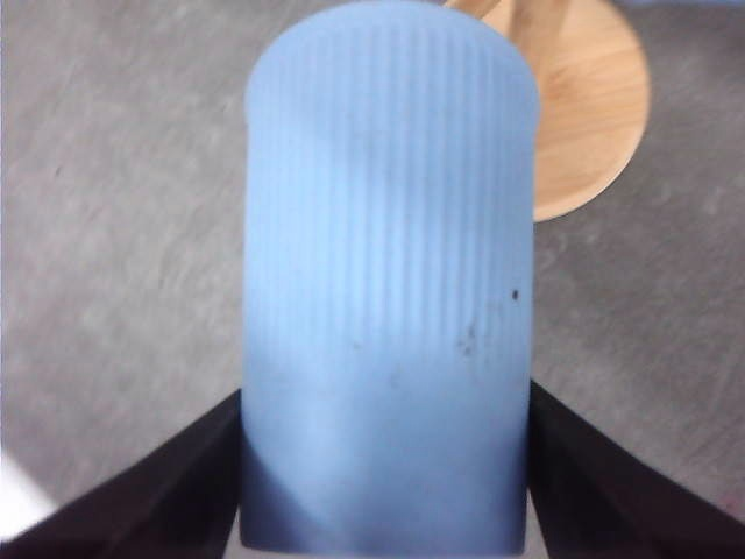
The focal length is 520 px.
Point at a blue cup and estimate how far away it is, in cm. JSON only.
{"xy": [391, 111], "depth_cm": 8.8}
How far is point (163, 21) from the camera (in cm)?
36.0
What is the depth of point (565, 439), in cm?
8.5
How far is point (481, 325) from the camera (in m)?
0.088
